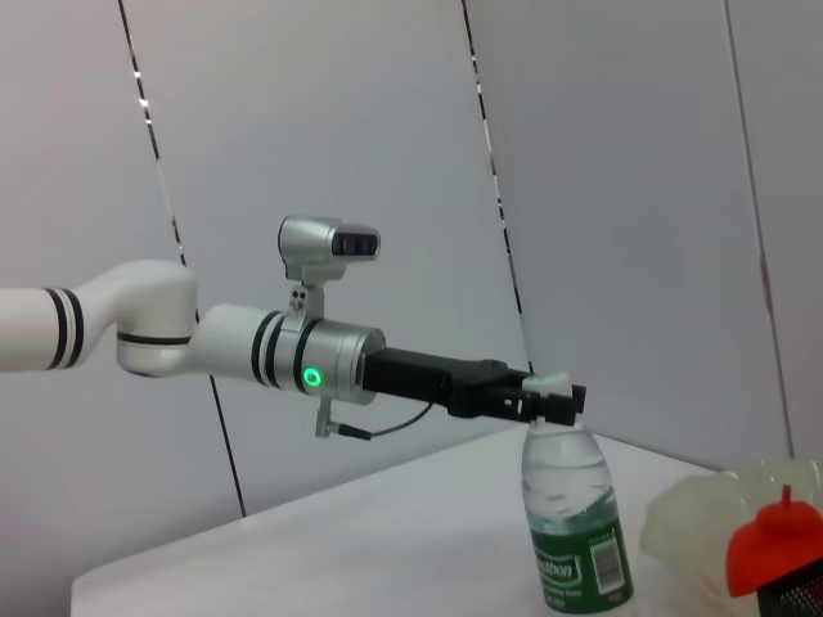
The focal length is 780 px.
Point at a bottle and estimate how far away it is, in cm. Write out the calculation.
Pixel: (570, 498)
Edges: (530, 528), (617, 512)
Size in pixels = √((617 - 530)² + (528 - 512)²) = 88 px
Real size ≈ 5.7 cm
Depth = focal length · real size / size in pixels = 780 · 5.7 / 88 = 50.5 cm
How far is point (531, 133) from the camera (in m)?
0.909
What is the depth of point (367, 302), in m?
0.962
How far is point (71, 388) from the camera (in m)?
0.857
